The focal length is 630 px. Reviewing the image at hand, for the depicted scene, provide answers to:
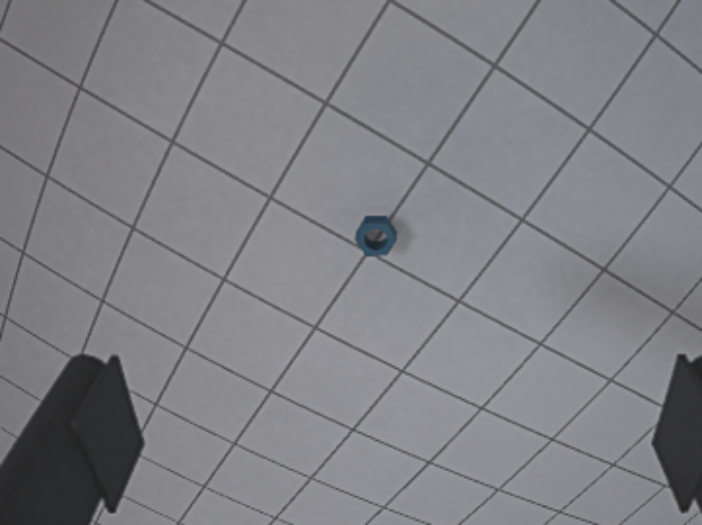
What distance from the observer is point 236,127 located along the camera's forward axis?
212 mm

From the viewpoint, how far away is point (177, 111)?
21.0 centimetres

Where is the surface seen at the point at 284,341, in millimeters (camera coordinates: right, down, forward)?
(-27, 32, 254)

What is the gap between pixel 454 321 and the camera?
24.4 centimetres

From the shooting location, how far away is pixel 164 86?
206 mm

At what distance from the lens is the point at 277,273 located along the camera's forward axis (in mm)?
239

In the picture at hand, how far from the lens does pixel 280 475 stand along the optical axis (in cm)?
29.5

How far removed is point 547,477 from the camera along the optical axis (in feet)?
0.939

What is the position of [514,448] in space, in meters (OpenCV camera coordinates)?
(0.074, 0.086, 0.277)

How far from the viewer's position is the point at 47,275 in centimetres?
24.9
